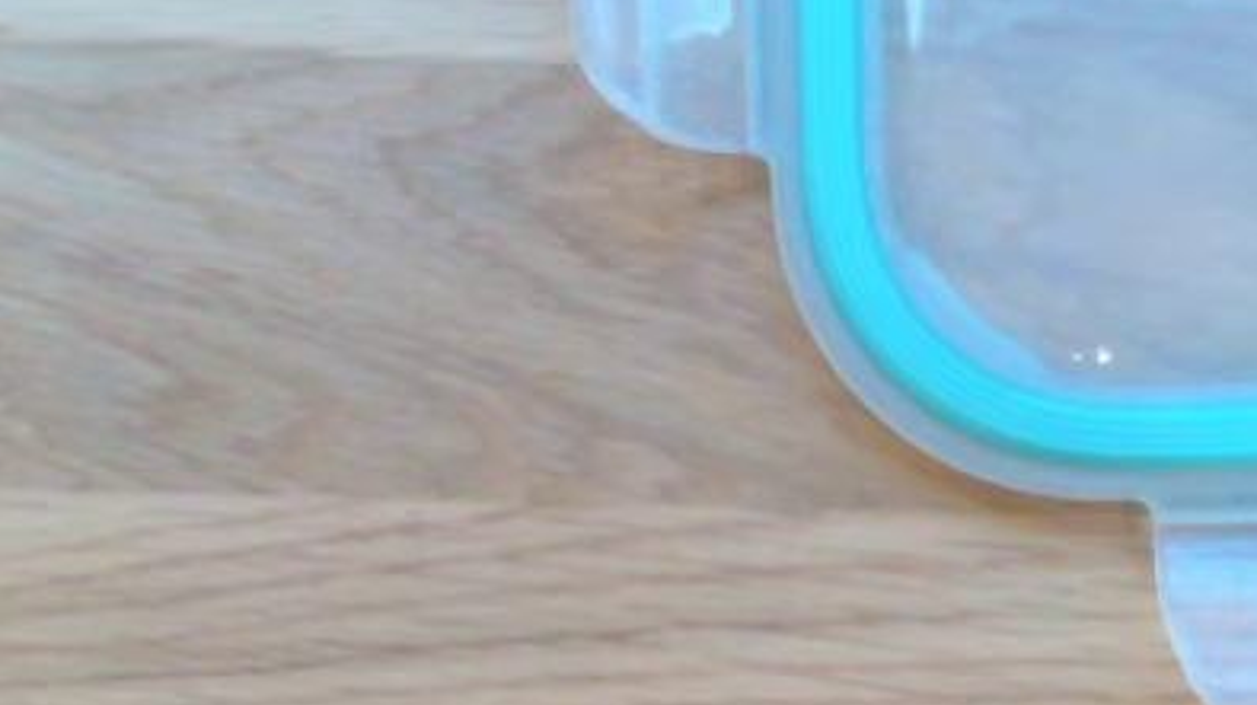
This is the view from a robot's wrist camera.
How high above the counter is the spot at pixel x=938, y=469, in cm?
Its height is 0 centimeters.
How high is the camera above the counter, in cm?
The camera is at 22 centimeters.
